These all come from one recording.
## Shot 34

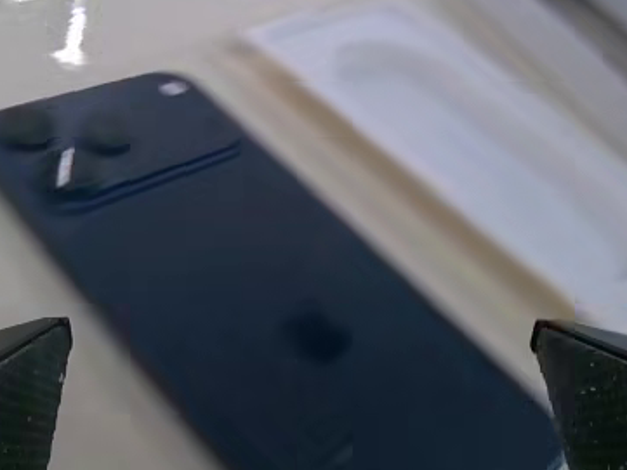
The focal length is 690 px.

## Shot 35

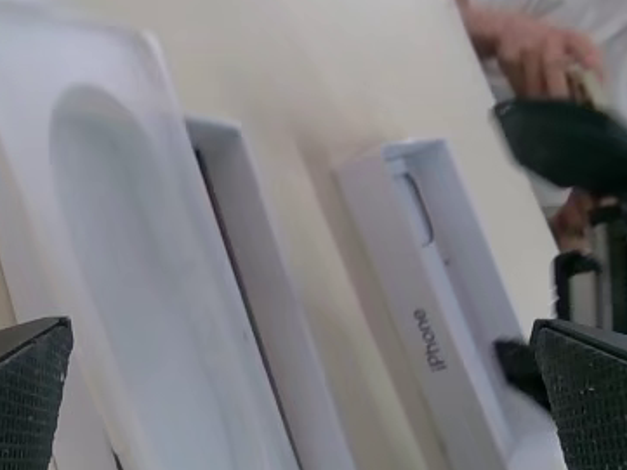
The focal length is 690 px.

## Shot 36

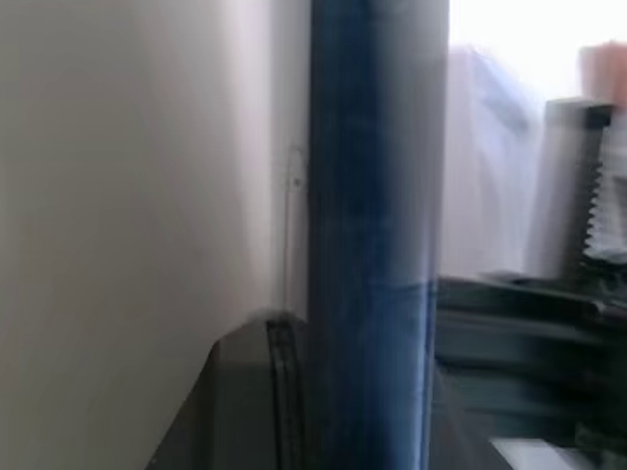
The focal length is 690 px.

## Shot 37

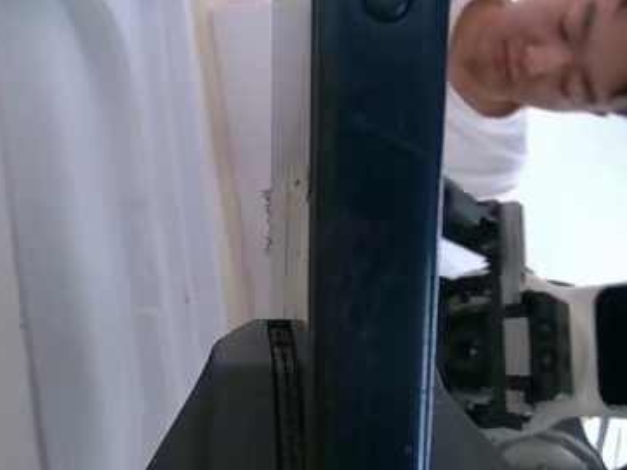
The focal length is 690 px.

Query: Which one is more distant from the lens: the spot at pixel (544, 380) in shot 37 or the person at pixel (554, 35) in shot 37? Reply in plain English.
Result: I'd go with the person at pixel (554, 35) in shot 37.
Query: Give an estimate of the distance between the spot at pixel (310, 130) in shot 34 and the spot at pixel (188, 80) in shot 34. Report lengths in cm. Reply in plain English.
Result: My estimate is 4.8 cm.
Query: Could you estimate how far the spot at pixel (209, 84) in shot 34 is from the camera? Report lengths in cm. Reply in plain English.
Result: Estimated at 24.3 cm.
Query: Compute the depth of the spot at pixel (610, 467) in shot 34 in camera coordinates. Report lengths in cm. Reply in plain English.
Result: Around 8.5 cm.
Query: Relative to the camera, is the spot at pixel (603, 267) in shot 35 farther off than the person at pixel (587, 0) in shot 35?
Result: No
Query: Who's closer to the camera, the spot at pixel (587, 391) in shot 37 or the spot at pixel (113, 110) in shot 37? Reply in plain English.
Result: It looks like the spot at pixel (113, 110) in shot 37 is nearer.
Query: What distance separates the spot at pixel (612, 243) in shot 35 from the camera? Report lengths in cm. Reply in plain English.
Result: I'd estimate 24.3 cm.
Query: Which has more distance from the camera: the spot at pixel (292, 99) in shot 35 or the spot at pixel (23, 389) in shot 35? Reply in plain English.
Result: Looks like the spot at pixel (292, 99) in shot 35.
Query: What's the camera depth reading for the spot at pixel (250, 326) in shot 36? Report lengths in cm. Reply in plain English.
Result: I'd say 8.2 cm.
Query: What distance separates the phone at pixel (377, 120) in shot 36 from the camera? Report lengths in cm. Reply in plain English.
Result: Estimated at 5.8 cm.
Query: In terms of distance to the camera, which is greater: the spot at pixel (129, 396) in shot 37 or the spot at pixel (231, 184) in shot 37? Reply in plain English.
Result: It would be the spot at pixel (231, 184) in shot 37.
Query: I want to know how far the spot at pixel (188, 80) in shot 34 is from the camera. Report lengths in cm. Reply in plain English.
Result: About 21.8 cm.
